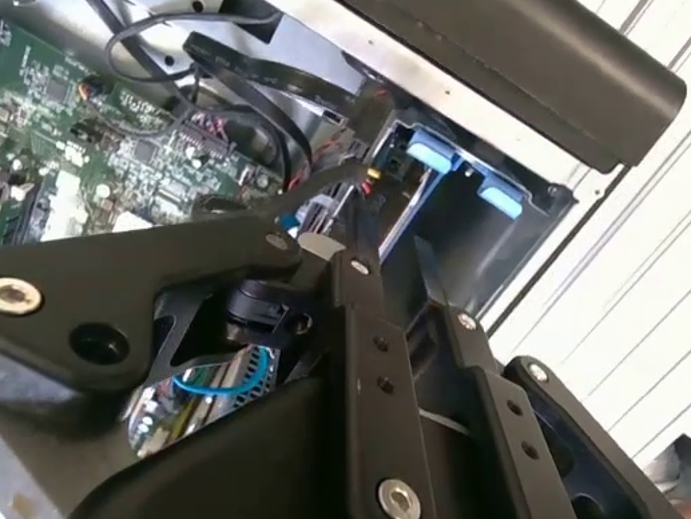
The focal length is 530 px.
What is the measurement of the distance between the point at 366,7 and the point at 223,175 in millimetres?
201

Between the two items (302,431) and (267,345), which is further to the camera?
(267,345)

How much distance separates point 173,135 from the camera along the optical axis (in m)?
0.329

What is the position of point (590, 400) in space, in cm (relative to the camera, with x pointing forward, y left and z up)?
(41.3, -19.5, -11.3)

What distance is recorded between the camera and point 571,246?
35.9cm

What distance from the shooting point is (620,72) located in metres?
0.162

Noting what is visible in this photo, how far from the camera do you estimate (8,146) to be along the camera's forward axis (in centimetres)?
33.9

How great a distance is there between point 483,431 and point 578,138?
117 millimetres

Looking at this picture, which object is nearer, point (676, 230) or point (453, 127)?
point (453, 127)

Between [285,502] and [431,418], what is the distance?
3.5 cm

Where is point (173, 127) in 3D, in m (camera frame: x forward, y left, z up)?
(0.323, 0.104, 0.079)

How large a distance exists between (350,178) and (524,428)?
0.387ft

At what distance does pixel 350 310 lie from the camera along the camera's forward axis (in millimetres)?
101

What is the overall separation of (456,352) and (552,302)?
0.964ft

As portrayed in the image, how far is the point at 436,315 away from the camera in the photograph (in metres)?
0.127

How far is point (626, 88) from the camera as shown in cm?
16.3

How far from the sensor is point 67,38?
322 mm

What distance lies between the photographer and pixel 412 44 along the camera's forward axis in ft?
0.523

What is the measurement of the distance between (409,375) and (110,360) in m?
0.046

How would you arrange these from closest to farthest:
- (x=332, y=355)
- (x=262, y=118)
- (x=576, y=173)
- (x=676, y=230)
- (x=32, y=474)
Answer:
1. (x=32, y=474)
2. (x=332, y=355)
3. (x=576, y=173)
4. (x=262, y=118)
5. (x=676, y=230)

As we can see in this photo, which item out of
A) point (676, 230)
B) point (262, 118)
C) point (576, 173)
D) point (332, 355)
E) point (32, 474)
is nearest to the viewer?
point (32, 474)

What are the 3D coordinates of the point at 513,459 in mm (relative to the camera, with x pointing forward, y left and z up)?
(79, -26, -30)

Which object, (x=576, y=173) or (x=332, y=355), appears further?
(x=576, y=173)
